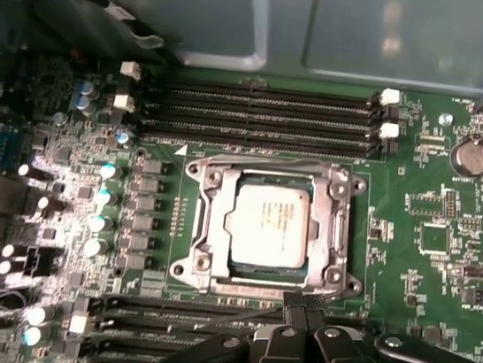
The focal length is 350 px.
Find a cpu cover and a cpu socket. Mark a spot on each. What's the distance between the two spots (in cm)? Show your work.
Cpu cover: pixel (337, 220), depth ≈ 19.1 cm
Cpu socket: pixel (270, 226), depth ≈ 18.7 cm
Difference across the image ≈ 3.7 cm
Depth difference = 19.1 - 18.7 = 0.4 cm
Straight-line distance = √(difference across the image² + depth difference²) = √(3.7² + 0.4²) = 3.7 cm
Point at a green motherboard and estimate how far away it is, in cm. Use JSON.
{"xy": [425, 248], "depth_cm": 19.6}
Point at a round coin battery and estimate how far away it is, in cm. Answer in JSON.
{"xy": [471, 157], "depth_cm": 20.2}
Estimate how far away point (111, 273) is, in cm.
18.6
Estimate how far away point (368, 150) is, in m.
0.200
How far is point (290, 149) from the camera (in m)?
0.202
